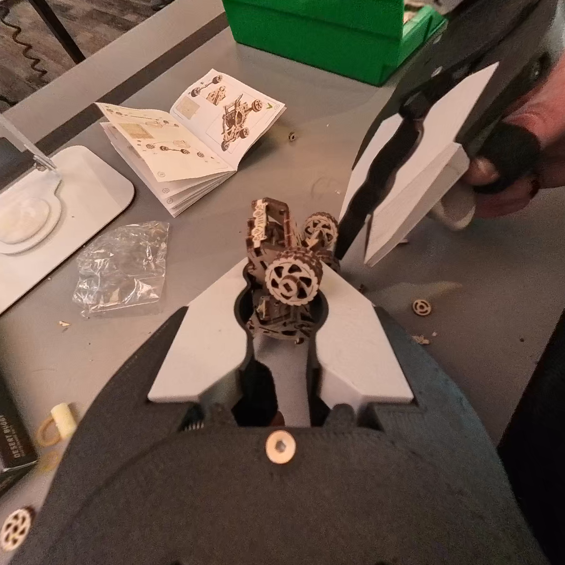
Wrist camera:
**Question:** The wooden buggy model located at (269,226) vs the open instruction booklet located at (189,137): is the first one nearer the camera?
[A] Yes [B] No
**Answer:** A

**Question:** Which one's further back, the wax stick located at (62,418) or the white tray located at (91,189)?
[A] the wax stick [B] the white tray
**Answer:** B

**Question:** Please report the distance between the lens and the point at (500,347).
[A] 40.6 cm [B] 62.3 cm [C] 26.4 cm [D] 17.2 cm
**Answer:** D

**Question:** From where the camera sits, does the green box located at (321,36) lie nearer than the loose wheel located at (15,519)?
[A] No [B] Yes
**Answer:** A

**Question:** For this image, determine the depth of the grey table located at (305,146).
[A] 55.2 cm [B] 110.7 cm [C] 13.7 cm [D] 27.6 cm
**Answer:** D

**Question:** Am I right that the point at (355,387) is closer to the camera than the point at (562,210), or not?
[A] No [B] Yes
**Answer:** B

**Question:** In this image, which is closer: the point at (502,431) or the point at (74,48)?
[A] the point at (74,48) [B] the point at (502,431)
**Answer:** B

